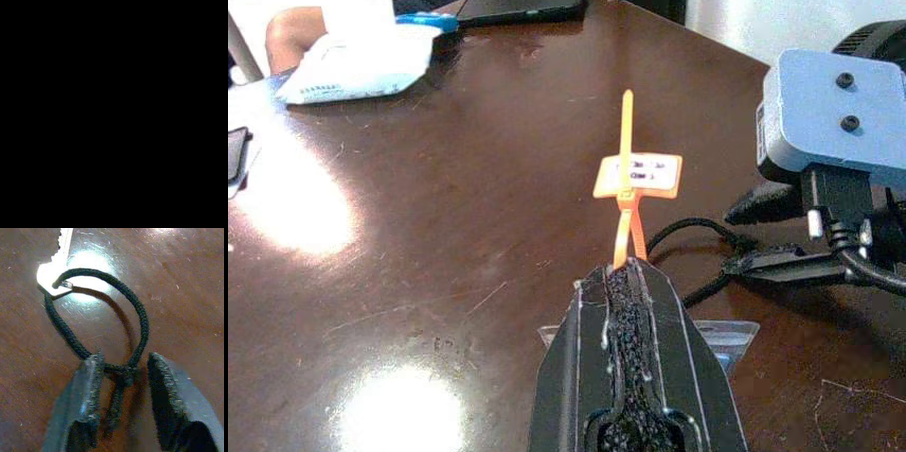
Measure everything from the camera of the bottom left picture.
What distance is the silver key seen at x=57, y=267 from the camera at?
(A) 12.3 centimeters (B) 7.1 centimeters
(A) 12.3 centimeters
is the point at x=60, y=245 nearer to camera compared to the point at x=52, y=369
(A) No (B) Yes
(A) No
closest to cam between the point at x=14, y=325 and the point at x=175, y=330?
(A) the point at x=14, y=325 (B) the point at x=175, y=330
(A) the point at x=14, y=325
Compare the depth of the point at x=200, y=308 and the point at x=125, y=334; which is closer to the camera?
(A) the point at x=125, y=334 (B) the point at x=200, y=308
(A) the point at x=125, y=334
